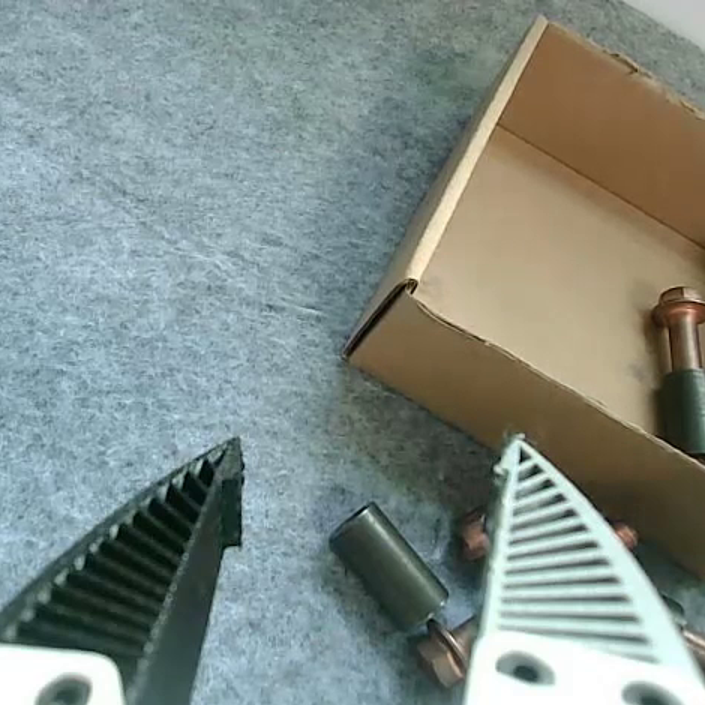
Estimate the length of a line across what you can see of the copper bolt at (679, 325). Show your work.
Physical span ≈ 3.0 cm
Endpoints: (671, 363), (688, 288)
Apparent span = √((688 - 671)² + (363 - 288)²) = 77 px
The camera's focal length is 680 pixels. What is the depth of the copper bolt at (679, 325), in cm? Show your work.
Depth = focal length × physical span / apparent span = 680 × 3.0 / 77 = 26.5 cm
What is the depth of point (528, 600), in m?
0.089
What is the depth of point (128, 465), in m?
0.199
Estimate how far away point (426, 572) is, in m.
0.193
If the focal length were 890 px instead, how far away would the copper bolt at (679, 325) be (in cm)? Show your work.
Depth = focal length × physical span / apparent span = 890 × 3.0 / 77 = 34.7 cm
